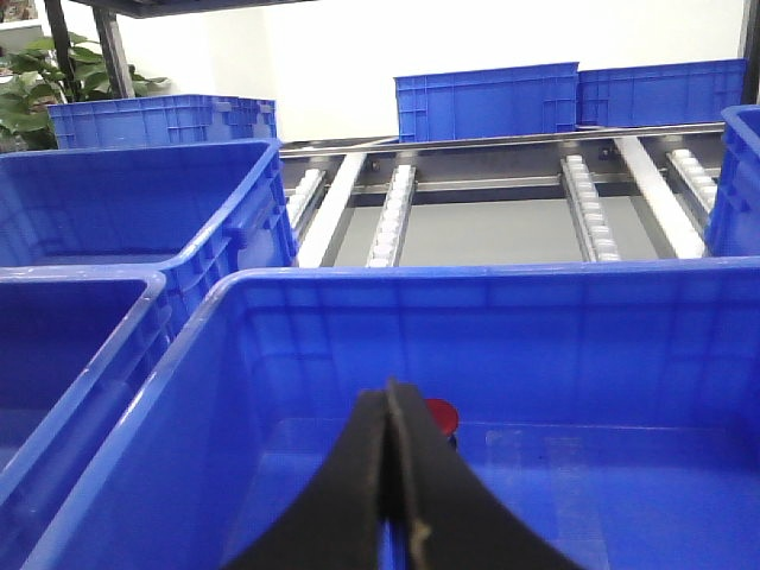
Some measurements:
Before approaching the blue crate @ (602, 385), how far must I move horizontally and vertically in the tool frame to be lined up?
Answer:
right by 17.8 centimetres and down by 17.8 centimetres
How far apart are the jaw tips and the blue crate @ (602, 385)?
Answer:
39.5 centimetres
